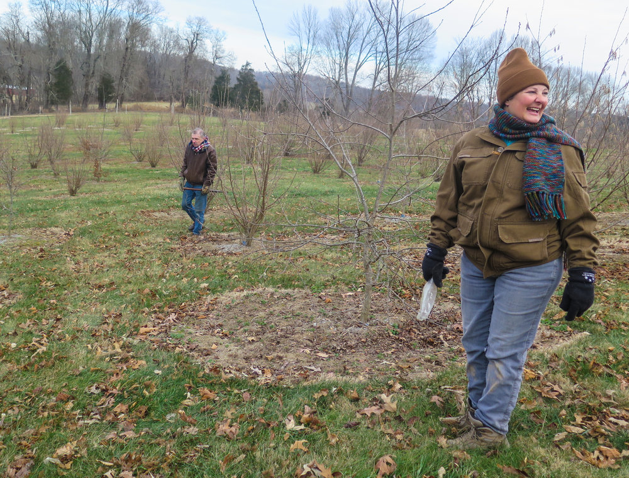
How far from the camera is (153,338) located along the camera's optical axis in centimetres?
459

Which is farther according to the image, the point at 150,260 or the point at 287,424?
the point at 150,260

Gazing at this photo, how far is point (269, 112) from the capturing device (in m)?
7.41

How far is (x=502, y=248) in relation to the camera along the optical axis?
226 cm

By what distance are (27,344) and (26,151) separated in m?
21.9

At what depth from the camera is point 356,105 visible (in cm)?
407

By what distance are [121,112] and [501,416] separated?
48062 millimetres

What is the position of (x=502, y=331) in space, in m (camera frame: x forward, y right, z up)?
(2.37, 0.99, -0.49)

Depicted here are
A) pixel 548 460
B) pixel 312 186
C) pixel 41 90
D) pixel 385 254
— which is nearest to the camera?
pixel 548 460

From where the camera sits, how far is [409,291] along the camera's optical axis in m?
5.61

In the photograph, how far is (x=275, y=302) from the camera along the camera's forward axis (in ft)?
17.4

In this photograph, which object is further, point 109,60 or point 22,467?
point 109,60

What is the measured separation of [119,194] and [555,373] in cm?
1358

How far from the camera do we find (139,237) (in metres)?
8.75

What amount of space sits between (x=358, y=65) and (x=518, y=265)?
2522 mm

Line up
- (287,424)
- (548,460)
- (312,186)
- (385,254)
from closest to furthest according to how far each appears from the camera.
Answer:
(548,460) → (287,424) → (385,254) → (312,186)

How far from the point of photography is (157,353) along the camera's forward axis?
4.21 metres

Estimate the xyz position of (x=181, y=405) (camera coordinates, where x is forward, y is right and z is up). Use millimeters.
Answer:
(3406, -1009, -1266)

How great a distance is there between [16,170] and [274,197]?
650 cm

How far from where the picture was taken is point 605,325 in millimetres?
4418

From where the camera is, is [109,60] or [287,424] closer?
[287,424]

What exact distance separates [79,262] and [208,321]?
3.41 metres

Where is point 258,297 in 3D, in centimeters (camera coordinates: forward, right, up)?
(555, -69, -72)
